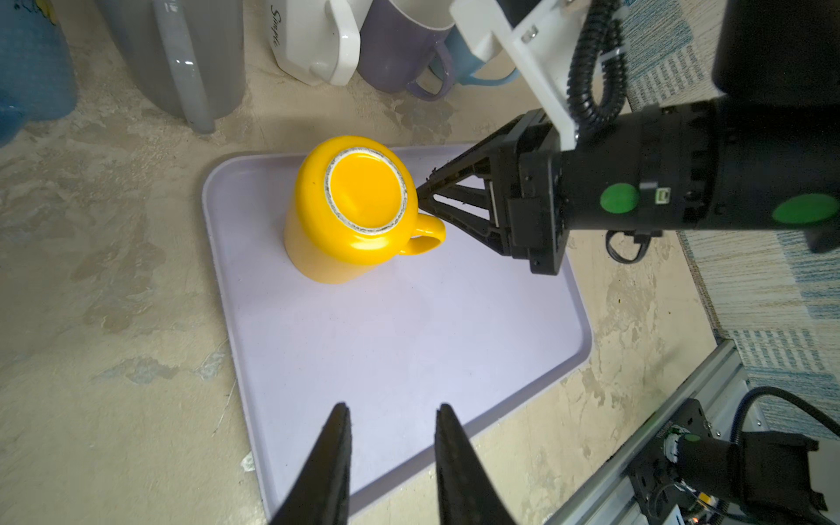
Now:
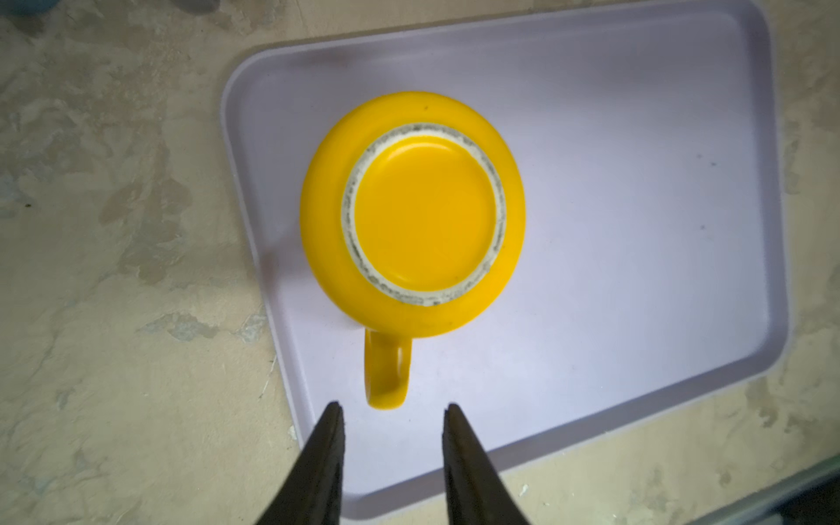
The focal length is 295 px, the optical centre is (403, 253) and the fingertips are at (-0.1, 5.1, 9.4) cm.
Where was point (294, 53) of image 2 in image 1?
[260, 158]
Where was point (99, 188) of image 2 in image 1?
[77, 250]
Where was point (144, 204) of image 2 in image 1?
[119, 263]
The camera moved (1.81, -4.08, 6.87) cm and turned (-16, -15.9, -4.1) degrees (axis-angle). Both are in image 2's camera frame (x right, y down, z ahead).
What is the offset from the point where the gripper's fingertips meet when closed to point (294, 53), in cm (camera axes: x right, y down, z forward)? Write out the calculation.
Match in image 1: (260, 158)
Lens distortion: small
With the camera's turn undone = (260, 158) rotated by (16, 15.9, 4.1) degrees = (349, 61)
Shift in x = 349 - 294 = 55 px
Pixels from centre = 349 - 403 = -54 px
Depth = (focal length * move right - pixels from centre * move ahead) / shift = (295 * 1.81 - (-54) * 6.87) / 55 = (533.95 - (-370.98)) / 55 = 904.93 / 55 = 16.5 cm
Right of the camera ≈ -6.1 cm
Down from the camera ≈ -10.5 cm
Offset = (right, down, depth) - fingertips = (-6.1, -10.5, 16.5) - (-0.1, 5.1, 9.4) = (-6.0, -15.6, 7.1) cm
Would closing now pinch that exact spot? no
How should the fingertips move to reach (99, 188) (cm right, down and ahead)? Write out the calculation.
Match in image 1: (77, 250)
Lens distortion: small
With the camera's turn undone = (77, 250) rotated by (16, 15.9, 4.1) degrees = (213, 158)
Shift in x = 213 - 99 = 114 px
Pixels from centre = 213 - 403 = -190 px
Depth = (focal length * move right - pixels from centre * move ahead) / shift = (295 * 1.81 - (-190) * 6.87) / 114 = (533.95 - (-1305.3)) / 114 = 1839.25 / 114 = 16.1 cm
Right of the camera ≈ -16.6 cm
Down from the camera ≈ -3.3 cm
Offset = (right, down, depth) - fingertips = (-16.6, -3.3, 16.1) - (-0.1, 5.1, 9.4) = (-16.5, -8.4, 6.7) cm
Would closing now pinch that exact spot? no
